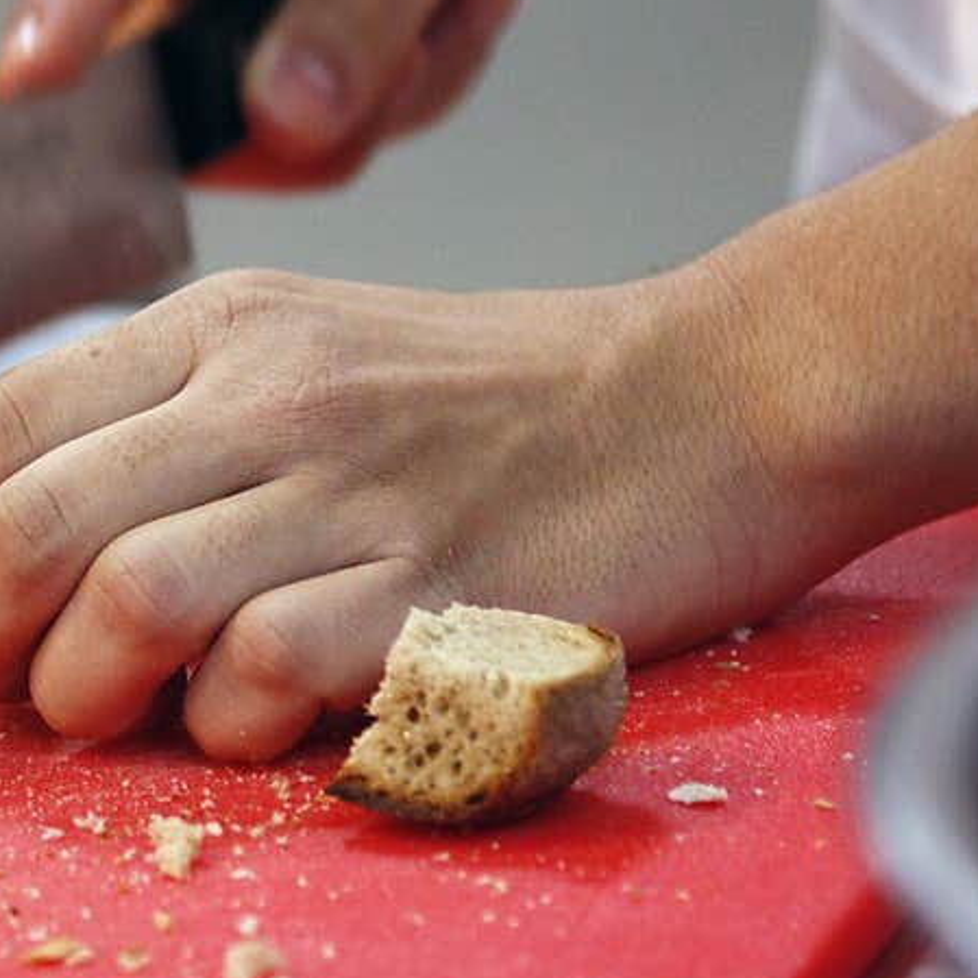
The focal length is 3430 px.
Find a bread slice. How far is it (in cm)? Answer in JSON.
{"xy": [484, 715], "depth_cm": 52.1}
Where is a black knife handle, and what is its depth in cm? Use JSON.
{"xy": [231, 40], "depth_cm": 72.1}
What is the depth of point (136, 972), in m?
0.493
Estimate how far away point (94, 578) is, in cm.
55.6
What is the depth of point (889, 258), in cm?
59.2
